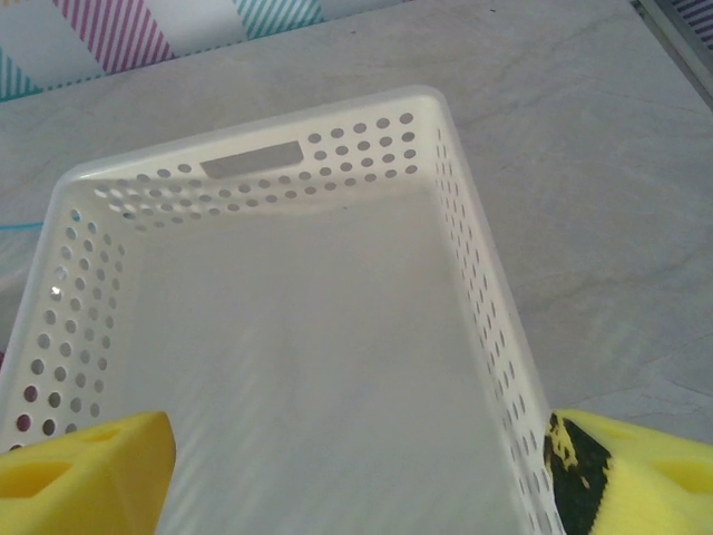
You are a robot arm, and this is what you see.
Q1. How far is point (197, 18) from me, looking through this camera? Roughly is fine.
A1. About 463 millimetres.

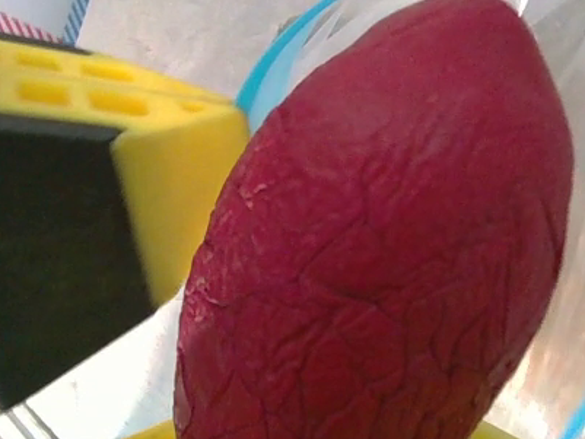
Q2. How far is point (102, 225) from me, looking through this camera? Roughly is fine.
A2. About 93 millimetres.

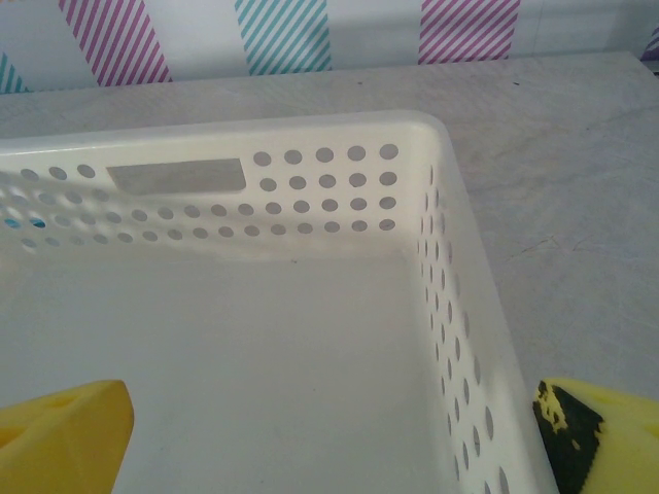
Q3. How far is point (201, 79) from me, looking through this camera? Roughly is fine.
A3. About 434 millimetres.

